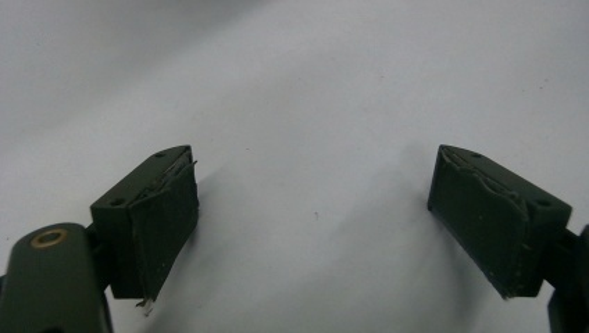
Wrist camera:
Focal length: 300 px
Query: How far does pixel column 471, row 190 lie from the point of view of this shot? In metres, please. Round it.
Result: 0.07 metres
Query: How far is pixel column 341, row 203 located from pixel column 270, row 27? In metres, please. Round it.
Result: 0.09 metres
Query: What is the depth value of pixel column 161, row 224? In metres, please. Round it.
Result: 0.07 metres
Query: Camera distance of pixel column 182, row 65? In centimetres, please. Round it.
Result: 13 centimetres
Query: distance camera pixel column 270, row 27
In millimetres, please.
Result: 141 millimetres
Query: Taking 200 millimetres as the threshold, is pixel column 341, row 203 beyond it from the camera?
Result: no
